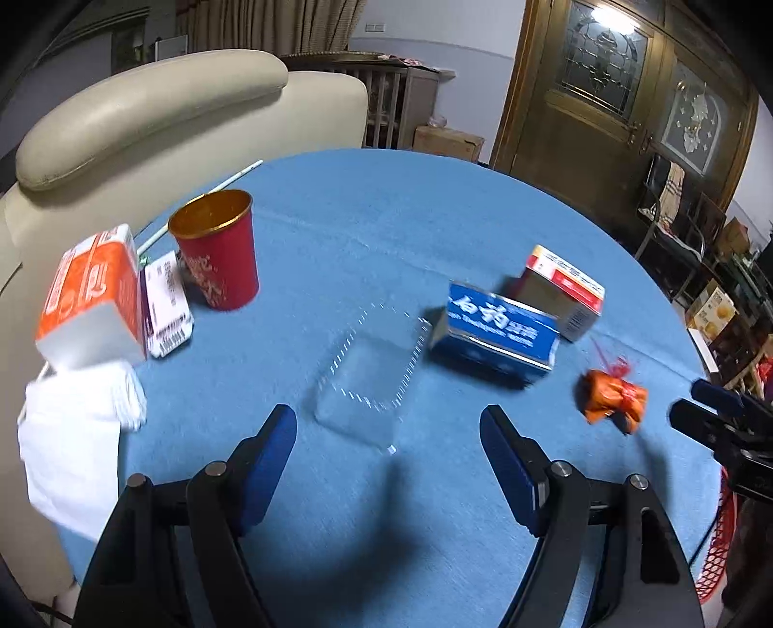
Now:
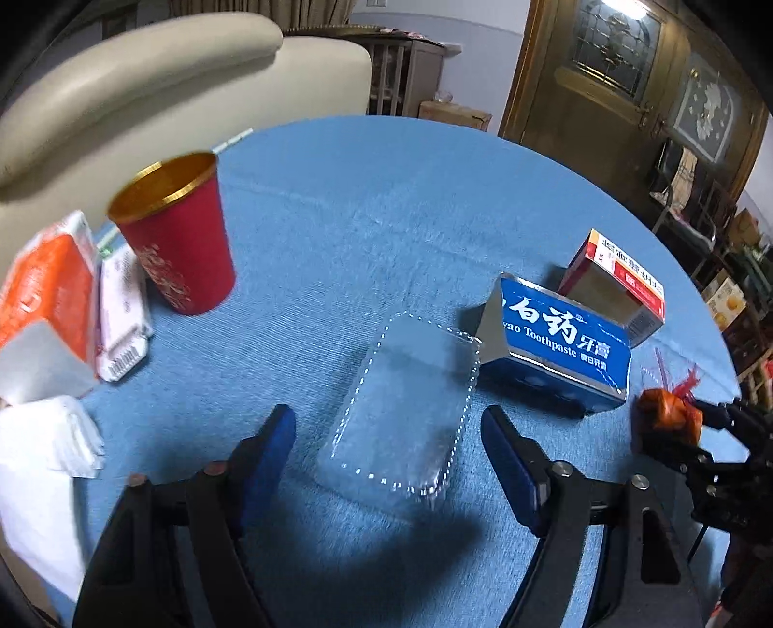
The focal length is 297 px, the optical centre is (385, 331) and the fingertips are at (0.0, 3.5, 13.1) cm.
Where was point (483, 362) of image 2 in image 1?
[435, 341]
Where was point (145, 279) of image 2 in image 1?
[184, 282]
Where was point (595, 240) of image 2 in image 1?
[538, 253]
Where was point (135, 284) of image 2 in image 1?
[178, 284]
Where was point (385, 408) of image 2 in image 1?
[363, 373]
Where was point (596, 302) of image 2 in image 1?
[541, 302]
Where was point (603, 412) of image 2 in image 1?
[537, 383]
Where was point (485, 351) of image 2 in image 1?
[437, 334]
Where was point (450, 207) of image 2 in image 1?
[426, 232]
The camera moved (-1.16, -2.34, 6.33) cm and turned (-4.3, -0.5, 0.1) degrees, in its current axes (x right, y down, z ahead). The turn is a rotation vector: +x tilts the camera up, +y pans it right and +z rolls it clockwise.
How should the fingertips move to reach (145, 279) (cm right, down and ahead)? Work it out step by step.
Same point in image 1: (184, 282)
Lens distortion: too large to triangulate
Depth ≈ 16.3 cm
Right of the camera ≈ -17.7 cm
Down from the camera ≈ -3.8 cm
From the fingertips = (right, down, depth) - fingertips = (-17.7, -3.8, 16.3) - (0.0, 3.5, 13.1) = (-17.7, -7.3, 3.2) cm
Between the fingers? no
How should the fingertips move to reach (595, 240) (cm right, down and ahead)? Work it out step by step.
Same point in image 1: (538, 253)
Lens distortion: too large to triangulate
Depth ≈ 17.2 cm
Right of the camera ≈ 15.6 cm
Down from the camera ≈ -6.7 cm
From the fingertips = (right, down, depth) - fingertips = (15.6, -6.7, 17.2) - (0.0, 3.5, 13.1) = (15.6, -10.2, 4.1) cm
Between the fingers? no
